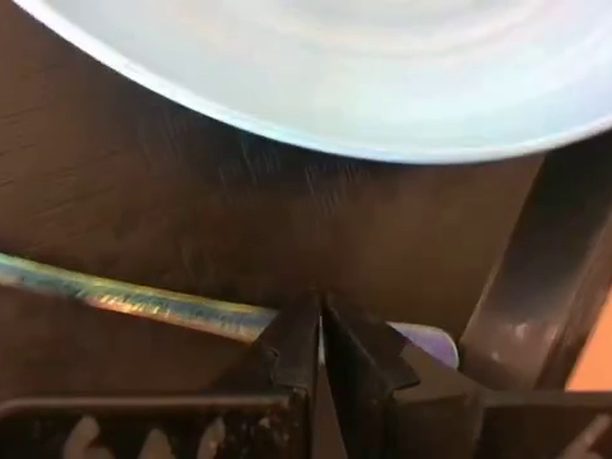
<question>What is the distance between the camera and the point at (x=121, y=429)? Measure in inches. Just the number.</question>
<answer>1.3</answer>
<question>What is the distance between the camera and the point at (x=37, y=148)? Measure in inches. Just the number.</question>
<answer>4.0</answer>
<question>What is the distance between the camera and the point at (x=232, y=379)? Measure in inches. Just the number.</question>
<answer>2.4</answer>
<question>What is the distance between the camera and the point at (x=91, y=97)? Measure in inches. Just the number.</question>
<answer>4.0</answer>
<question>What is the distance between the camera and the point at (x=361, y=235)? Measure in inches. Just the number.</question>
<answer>4.9</answer>
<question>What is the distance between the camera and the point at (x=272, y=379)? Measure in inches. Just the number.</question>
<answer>2.4</answer>
